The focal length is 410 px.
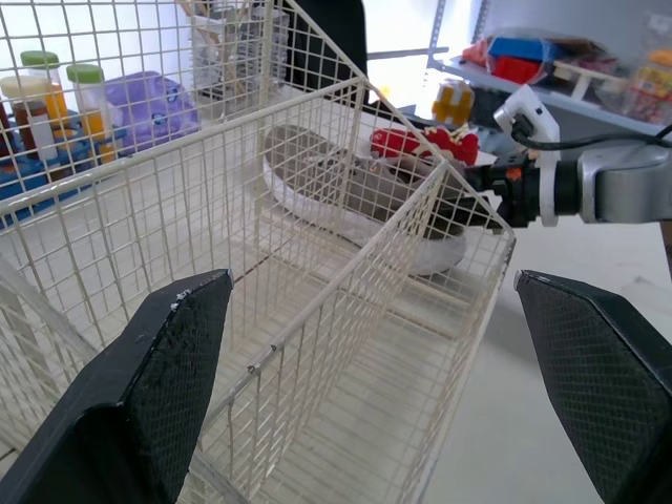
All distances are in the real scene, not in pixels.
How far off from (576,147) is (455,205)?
10.7 centimetres

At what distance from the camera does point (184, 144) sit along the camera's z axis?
0.173m

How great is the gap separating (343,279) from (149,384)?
0.114 metres

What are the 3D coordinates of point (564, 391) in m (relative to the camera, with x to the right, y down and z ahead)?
(0.044, 0.027, 0.081)

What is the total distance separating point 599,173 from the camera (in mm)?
320

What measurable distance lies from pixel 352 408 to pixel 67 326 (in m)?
0.214

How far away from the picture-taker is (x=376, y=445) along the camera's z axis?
0.265 meters

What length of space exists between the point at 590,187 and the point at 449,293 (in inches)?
5.77

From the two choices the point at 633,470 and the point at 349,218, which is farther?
the point at 349,218

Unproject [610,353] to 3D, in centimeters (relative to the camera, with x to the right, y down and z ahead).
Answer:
(4.4, 1.6, 6.7)

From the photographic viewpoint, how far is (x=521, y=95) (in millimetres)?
321

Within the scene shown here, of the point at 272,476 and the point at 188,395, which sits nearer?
the point at 188,395

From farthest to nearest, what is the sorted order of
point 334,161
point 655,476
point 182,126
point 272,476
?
point 182,126, point 334,161, point 272,476, point 655,476

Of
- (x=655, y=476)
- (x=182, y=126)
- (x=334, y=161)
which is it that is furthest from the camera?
(x=182, y=126)

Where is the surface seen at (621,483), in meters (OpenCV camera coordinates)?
(0.044, 0.036, 0.065)

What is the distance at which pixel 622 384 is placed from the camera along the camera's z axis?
64mm

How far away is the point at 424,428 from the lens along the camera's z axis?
28.1cm

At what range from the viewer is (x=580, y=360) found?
0.247 feet

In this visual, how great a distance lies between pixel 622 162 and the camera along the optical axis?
1.039ft

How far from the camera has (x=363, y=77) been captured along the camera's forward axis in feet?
0.935

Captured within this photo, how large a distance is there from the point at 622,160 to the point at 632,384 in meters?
0.324

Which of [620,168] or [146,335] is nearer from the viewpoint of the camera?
[146,335]

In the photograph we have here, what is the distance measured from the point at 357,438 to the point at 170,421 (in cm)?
22.5
